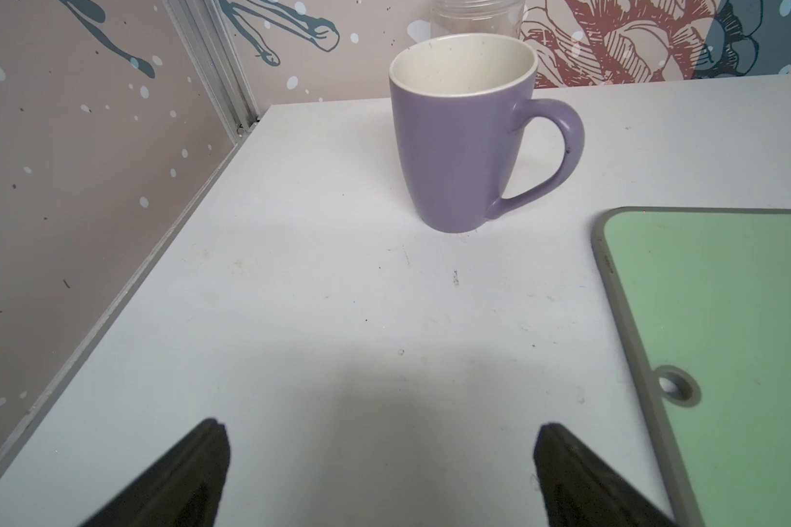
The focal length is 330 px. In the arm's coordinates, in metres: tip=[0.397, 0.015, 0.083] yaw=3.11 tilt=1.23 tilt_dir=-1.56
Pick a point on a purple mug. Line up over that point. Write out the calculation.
Purple mug: at (462, 81)
Where the gripper would land: (405, 488)
Error right in the picture ≈ 0.055 m
Error up in the picture ≈ 0.203 m
Picture right, in the arm's axes = (cos(yaw), sin(yaw)) = (cos(3.11), sin(3.11)) = (-1.000, 0.032)
Picture up, in the arm's axes = (-sin(yaw), cos(yaw)) = (-0.032, -1.000)
Move = error right * picture right + error up * picture up = 0.055 * (-1.000, 0.032) + 0.203 * (-0.032, -1.000) = (-0.061, -0.201) m
New position = tip + move = (0.397, 0.015) + (-0.061, -0.201) = (0.336, -0.186) m
Distance to move = sqrt((-0.061)^2 + (-0.201)^2) = 0.210 m
Lined up before moving (within 0.02 m)? 0.210 >= 0.02, so no
